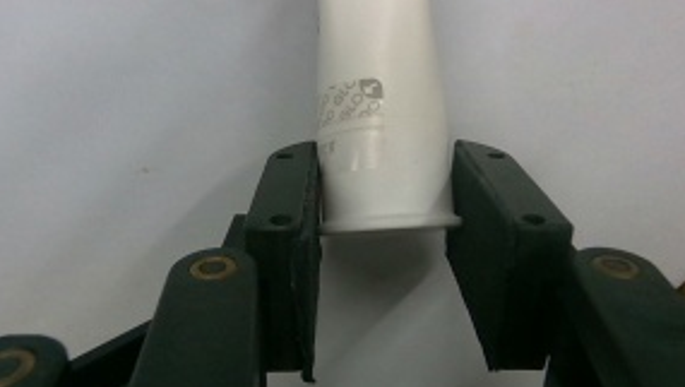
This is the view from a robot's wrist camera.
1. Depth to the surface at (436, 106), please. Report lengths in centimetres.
Its depth is about 8.2cm.
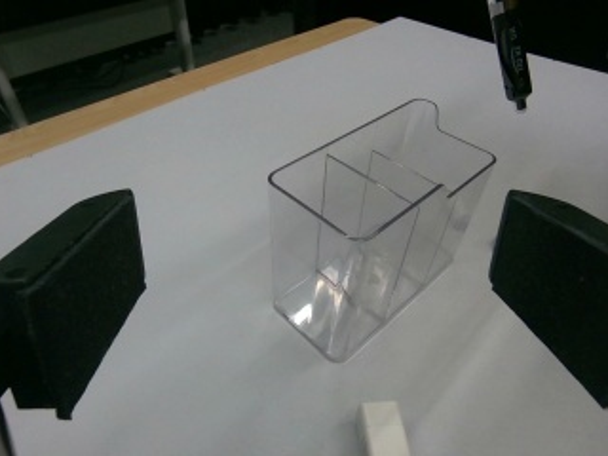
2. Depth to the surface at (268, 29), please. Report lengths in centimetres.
Its depth is about 243.9cm.
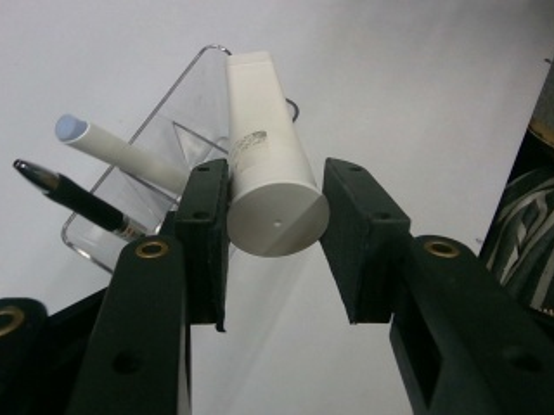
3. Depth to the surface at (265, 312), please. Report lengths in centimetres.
Its depth is about 25.7cm.
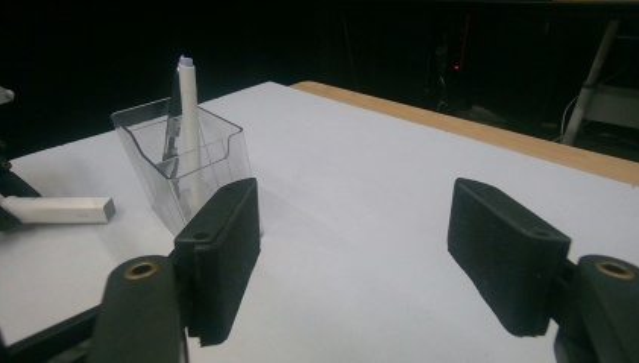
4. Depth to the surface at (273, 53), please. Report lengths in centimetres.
Its depth is about 139.5cm.
